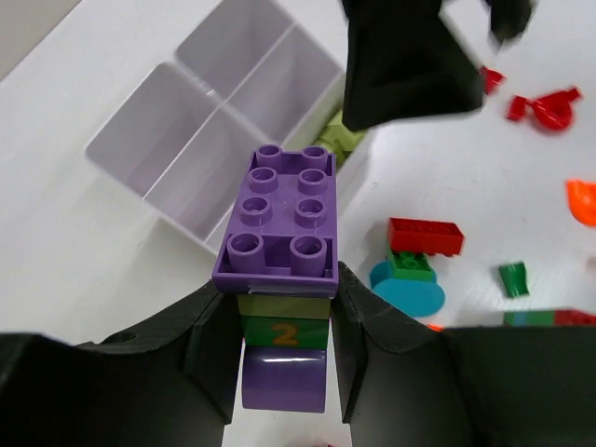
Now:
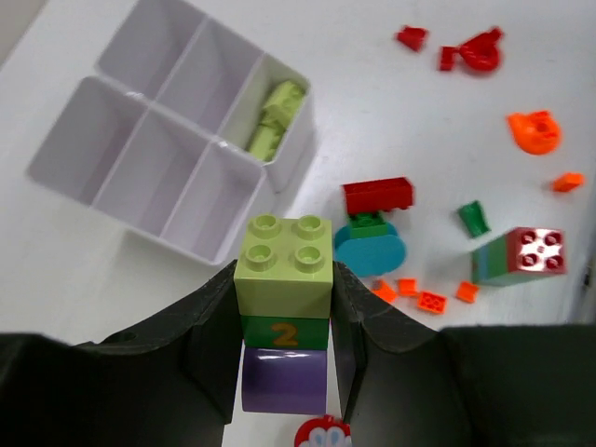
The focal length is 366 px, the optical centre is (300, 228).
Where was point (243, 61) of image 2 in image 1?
[317, 73]
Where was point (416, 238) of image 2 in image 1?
[453, 287]
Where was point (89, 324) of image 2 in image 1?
[107, 305]
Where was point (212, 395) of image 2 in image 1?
on the gripper
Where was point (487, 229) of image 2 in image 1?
[526, 293]
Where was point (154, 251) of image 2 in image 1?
[185, 245]
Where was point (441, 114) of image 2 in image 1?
[501, 165]
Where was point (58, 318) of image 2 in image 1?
[76, 291]
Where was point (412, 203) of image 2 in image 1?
[457, 252]
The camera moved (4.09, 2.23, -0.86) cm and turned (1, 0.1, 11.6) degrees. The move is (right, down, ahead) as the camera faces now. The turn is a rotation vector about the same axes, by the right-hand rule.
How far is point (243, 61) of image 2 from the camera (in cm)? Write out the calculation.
Same point in image 1: (317, 73)
Lens distortion: small
With the camera's turn undone = (317, 73) rotated by (-1, -0.1, -11.6) degrees = (286, 80)
Disparity in x = 286 - 243 = 43 px
Pixels from centre = 286 - 300 = -14 px
Depth = (focal length * move right - pixels from centre * move ahead) / disparity = (366 * 4.09 - (-14) * (-0.86)) / 43 = (1496.94 - 12.04) / 43 = 1484.9 / 43 = 34.5 cm
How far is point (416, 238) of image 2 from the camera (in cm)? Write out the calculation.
Same point in image 1: (453, 287)
Lens distortion: small
With the camera's turn undone = (453, 287) rotated by (-1, -0.1, -11.6) degrees = (462, 261)
Disparity in x = 462 - 416 = 46 px
Pixels from centre = 462 - 300 = 162 px
Depth = (focal length * move right - pixels from centre * move ahead) / disparity = (366 * 4.09 - 162 * (-0.86)) / 46 = (1496.94 - (-139.32)) / 46 = 1636.26 / 46 = 35.6 cm
